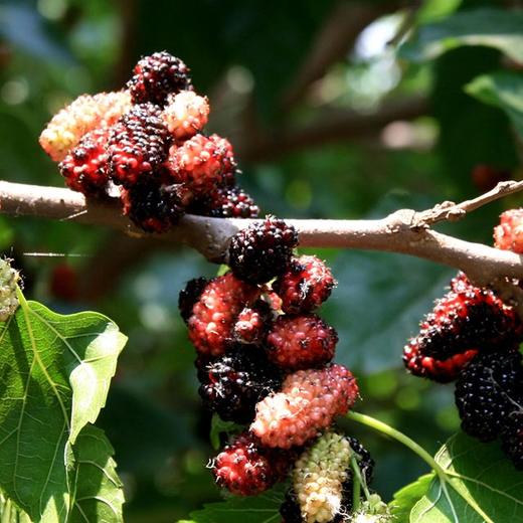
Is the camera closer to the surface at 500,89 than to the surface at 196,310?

No.

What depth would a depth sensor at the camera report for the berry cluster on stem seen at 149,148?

About 34.2 cm.

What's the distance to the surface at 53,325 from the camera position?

About 34.3 cm.

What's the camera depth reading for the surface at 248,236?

About 33.6 cm.

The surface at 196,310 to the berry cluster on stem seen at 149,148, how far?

About 3.9 cm.

